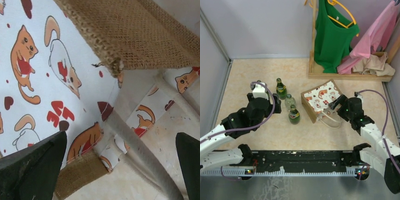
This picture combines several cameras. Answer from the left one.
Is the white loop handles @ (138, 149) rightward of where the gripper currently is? Yes
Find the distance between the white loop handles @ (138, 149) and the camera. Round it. 4 in
